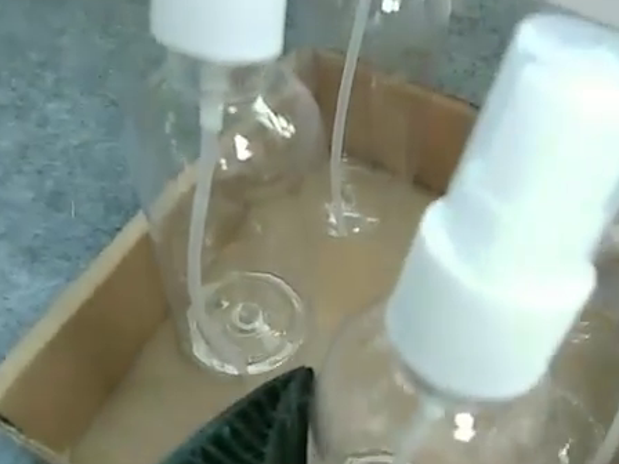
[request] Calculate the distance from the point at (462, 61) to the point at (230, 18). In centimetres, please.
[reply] 20.1 centimetres.
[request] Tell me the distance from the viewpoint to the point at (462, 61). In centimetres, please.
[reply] 28.4 centimetres.
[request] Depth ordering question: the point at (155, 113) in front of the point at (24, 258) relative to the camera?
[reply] Yes.
